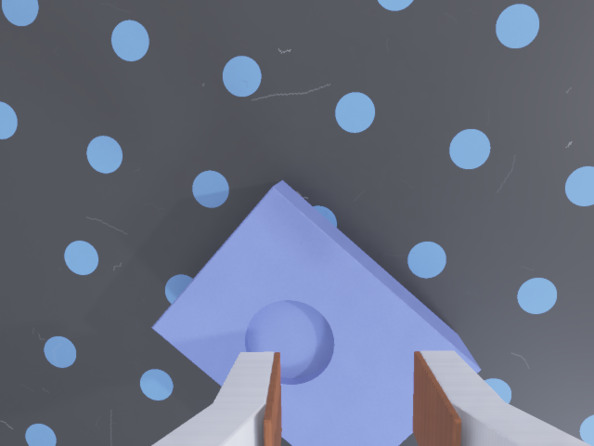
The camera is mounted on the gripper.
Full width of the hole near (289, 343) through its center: 0.03 m
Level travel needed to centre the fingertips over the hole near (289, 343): 0.02 m
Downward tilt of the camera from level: 79 degrees
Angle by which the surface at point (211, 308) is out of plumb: 90 degrees
